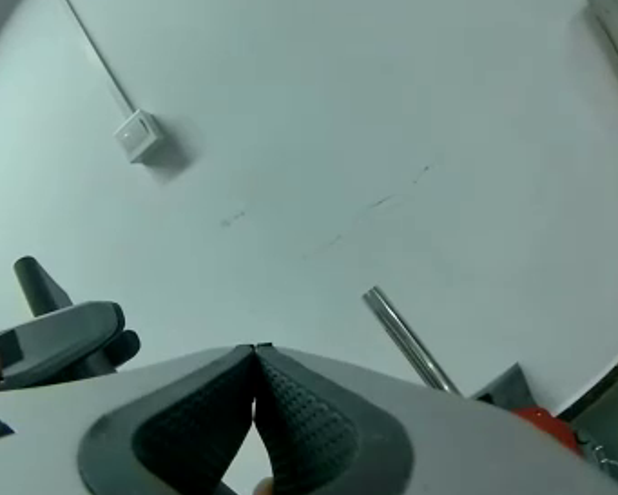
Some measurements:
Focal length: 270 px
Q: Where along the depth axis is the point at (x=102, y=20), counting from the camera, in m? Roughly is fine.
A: 0.43 meters.
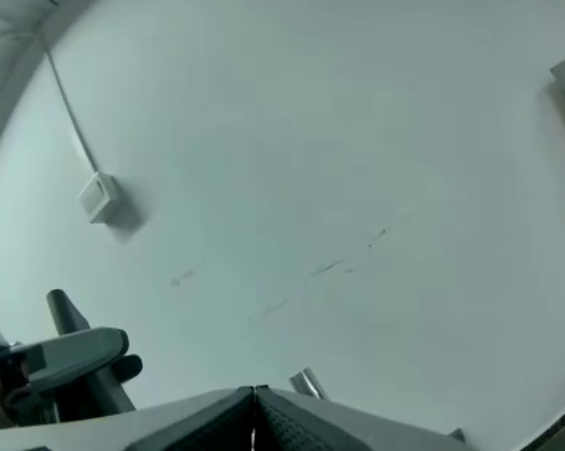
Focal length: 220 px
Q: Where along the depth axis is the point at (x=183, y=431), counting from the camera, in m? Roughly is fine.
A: 0.05 meters.
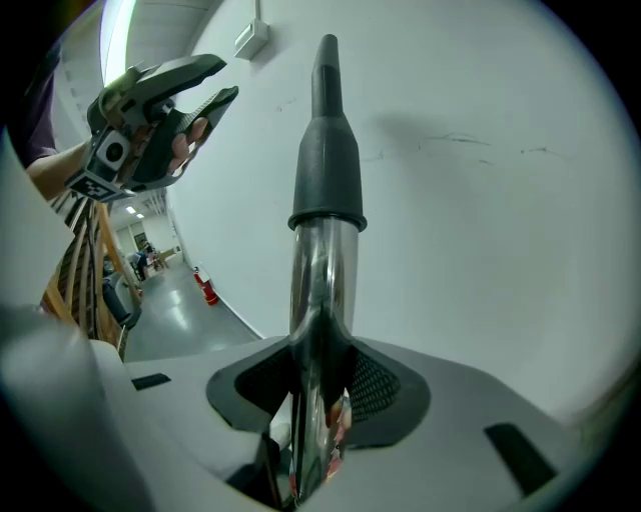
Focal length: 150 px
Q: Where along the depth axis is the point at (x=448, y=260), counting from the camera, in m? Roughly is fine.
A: 0.18 meters.
